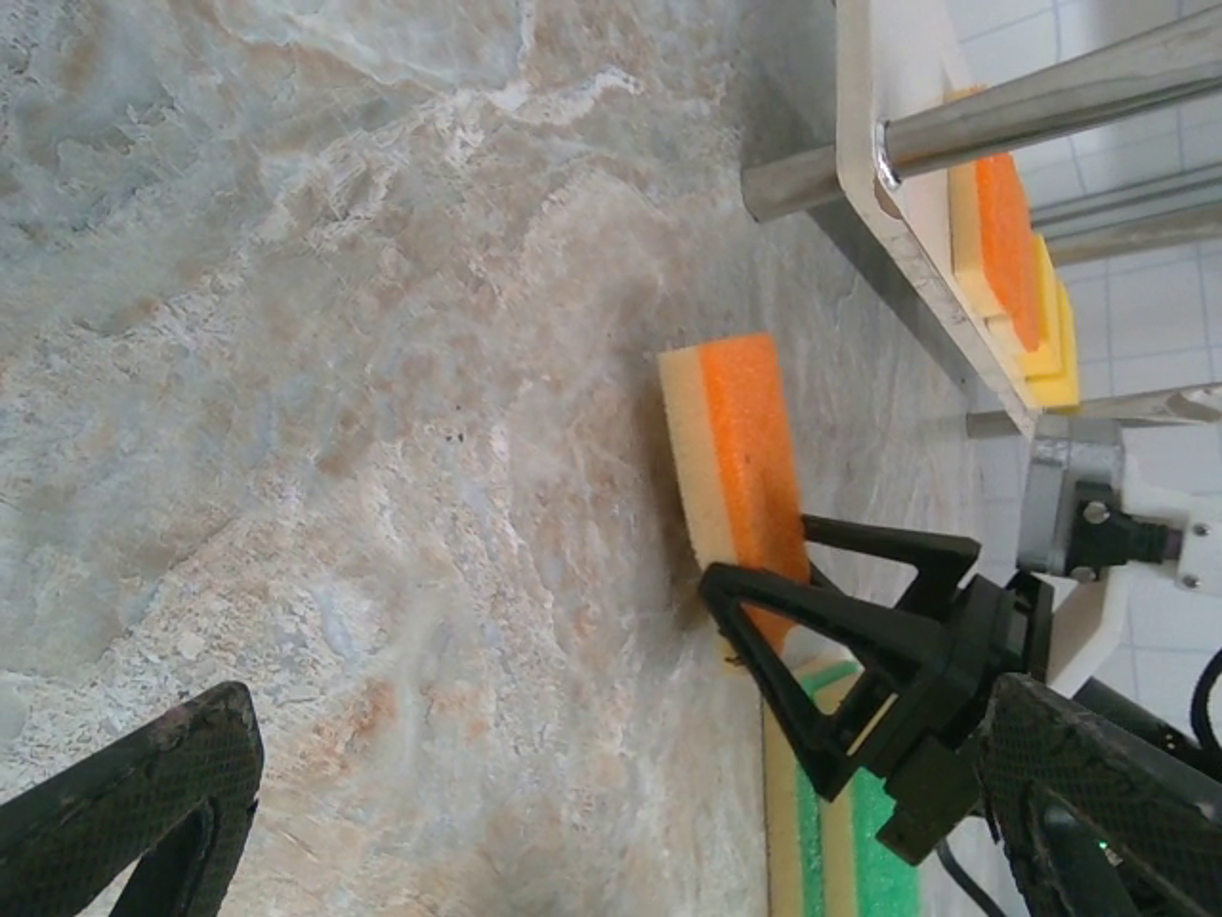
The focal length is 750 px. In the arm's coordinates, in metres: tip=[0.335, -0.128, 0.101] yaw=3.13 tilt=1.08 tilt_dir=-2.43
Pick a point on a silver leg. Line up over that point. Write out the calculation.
Silver leg: at (1169, 65)
Spot straight below the gripper: (239, 667)
Offset right in the picture ≈ 0.223 m
Offset up in the picture ≈ 0.190 m
Picture right, in the arm's axes = (cos(yaw), sin(yaw)) = (cos(3.13), sin(3.13)) = (-1.000, 0.012)
Picture up, in the arm's axes = (-sin(yaw), cos(yaw)) = (-0.012, -1.000)
Move = offset right · picture right + offset up · picture up = 0.223 · (-1.000, 0.012) + 0.190 · (-0.012, -1.000) = (-0.225, -0.187) m
Target = tip + move = (0.335, -0.128) + (-0.225, -0.187) = (0.110, -0.315) m
Length of the move = √((-0.225)² + (-0.187)²) = 0.293 m
Lined up before moving (within 0.02 m)? 0.293 ≥ 0.02, so no
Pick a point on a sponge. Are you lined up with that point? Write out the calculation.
Sponge: at (728, 421)
Spot straight below the gripper: (239, 667)
Offset right in the picture ≈ 0.134 m
Offset up in the picture ≈ 0.067 m
Picture right, in the arm's axes = (cos(yaw), sin(yaw)) = (cos(3.13), sin(3.13)) = (-1.000, 0.012)
Picture up, in the arm's axes = (-sin(yaw), cos(yaw)) = (-0.012, -1.000)
Move = offset right · picture right + offset up · picture up = 0.134 · (-1.000, 0.012) + 0.067 · (-0.012, -1.000) = (-0.135, -0.065) m
Target = tip + move = (0.335, -0.128) + (-0.135, -0.065) = (0.200, -0.193) m
Length of the move = √((-0.135)² + (-0.065)²) = 0.150 m
Lined up (within 0.02 m)? 0.150 ≥ 0.02, so no
